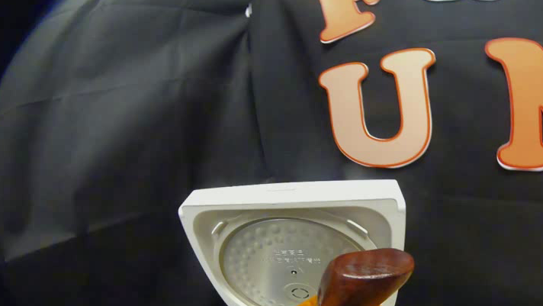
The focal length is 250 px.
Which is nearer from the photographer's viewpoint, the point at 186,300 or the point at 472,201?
the point at 472,201

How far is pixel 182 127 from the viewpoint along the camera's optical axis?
761 millimetres

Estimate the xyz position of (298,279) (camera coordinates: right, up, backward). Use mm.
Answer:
(21, -140, -210)

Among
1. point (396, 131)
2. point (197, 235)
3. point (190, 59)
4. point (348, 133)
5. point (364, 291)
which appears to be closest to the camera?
point (364, 291)

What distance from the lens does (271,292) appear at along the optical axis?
0.739ft

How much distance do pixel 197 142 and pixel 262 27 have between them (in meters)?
0.543

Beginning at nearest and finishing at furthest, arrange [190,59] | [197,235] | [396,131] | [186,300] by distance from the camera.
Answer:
[197,235] < [396,131] < [186,300] < [190,59]

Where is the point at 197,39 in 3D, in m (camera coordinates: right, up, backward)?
(-0.311, 0.491, -0.815)

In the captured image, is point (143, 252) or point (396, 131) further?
point (143, 252)

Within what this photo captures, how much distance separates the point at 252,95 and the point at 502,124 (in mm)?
793

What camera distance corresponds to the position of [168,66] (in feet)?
2.387

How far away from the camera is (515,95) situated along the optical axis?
273mm

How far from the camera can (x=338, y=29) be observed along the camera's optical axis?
580 mm

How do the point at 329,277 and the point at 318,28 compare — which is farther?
the point at 318,28

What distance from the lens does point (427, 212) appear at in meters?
0.422

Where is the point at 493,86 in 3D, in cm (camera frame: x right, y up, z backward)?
(40.1, 17.0, -31.0)

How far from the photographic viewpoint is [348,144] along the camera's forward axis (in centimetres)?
57.6

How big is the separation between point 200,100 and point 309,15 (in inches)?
18.20

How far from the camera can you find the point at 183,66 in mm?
761

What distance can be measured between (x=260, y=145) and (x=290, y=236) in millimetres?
686

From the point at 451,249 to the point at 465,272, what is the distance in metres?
0.076

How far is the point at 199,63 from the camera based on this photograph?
2.640 ft
